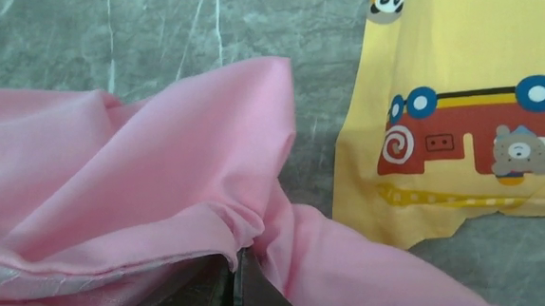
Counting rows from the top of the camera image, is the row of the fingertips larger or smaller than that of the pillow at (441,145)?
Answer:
larger
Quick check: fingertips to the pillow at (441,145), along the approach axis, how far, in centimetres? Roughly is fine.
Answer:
roughly 8 cm
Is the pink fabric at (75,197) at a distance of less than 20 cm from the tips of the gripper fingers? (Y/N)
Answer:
Y
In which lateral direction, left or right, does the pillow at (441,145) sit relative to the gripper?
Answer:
right
